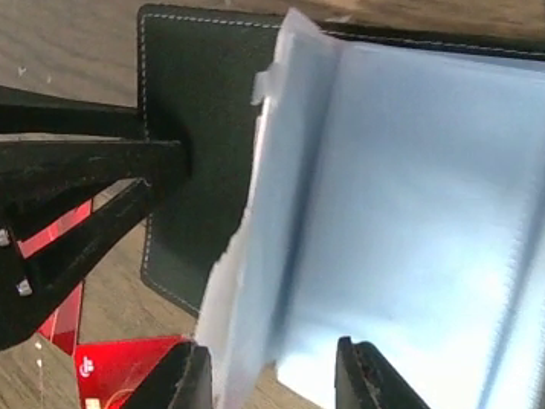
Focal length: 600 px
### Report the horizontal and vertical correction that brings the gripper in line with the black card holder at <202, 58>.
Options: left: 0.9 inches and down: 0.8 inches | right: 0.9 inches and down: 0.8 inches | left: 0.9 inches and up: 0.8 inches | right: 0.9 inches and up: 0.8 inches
left: 0.9 inches and up: 0.8 inches

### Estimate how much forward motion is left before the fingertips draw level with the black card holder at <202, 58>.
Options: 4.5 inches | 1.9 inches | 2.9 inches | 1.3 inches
4.5 inches

